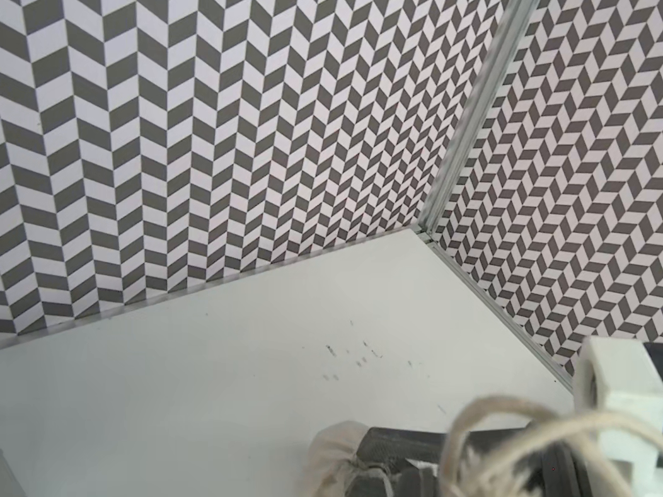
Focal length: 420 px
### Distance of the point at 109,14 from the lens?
14.9 inches

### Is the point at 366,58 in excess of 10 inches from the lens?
Yep

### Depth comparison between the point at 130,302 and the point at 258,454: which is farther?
The point at 130,302

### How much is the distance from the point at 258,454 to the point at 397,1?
20.3 inches

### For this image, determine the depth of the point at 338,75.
21.0 inches

